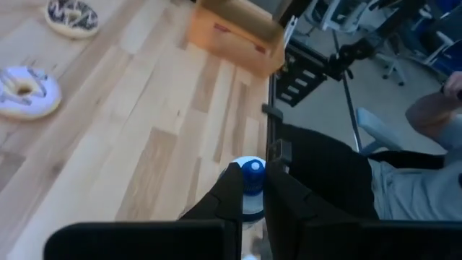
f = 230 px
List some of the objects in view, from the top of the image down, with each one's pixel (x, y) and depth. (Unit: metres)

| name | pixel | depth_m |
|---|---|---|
| white frosted donut | [73, 19] | 0.417 |
| orange box | [238, 32] | 0.680 |
| office chair | [435, 46] | 3.249 |
| white frosted donut | [27, 93] | 0.319 |

